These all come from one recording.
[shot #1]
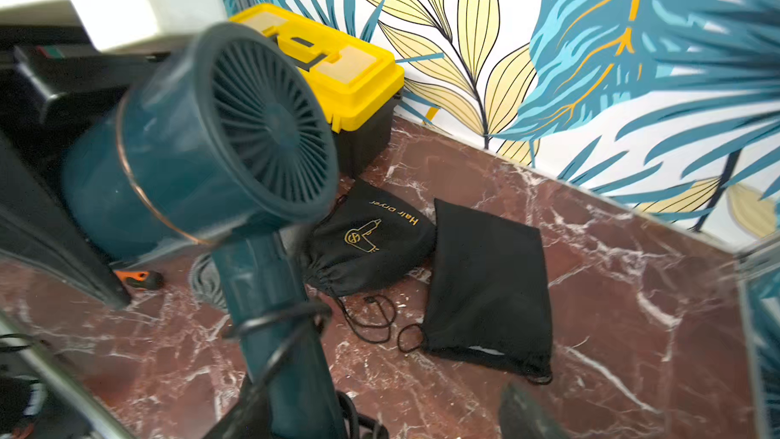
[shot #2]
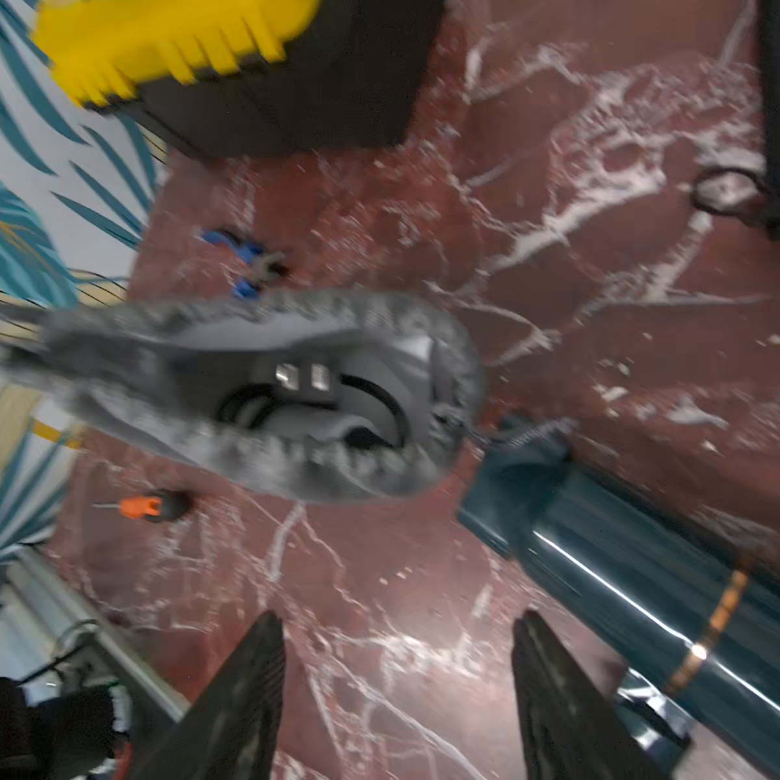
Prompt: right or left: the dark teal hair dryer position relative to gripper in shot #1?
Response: left

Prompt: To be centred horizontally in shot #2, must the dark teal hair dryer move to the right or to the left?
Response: left

